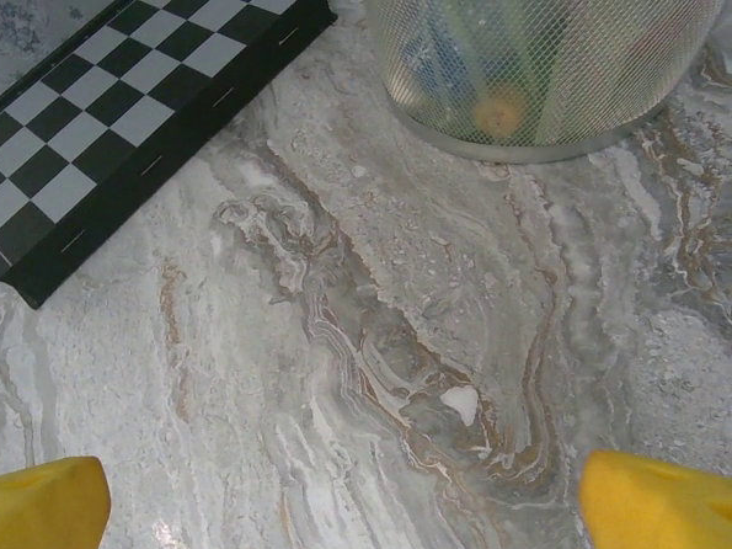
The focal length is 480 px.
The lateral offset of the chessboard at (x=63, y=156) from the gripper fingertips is 21.2 cm left.
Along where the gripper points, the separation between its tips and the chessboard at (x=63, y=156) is 30.7 cm.
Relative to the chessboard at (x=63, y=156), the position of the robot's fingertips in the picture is lower.
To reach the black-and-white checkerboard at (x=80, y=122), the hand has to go left.
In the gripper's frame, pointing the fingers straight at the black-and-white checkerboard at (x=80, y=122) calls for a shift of 20.6 cm left and 3.5 cm up.
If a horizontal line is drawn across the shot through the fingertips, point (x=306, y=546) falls below it.
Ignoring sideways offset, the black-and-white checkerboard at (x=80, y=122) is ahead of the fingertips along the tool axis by 33.4 cm.
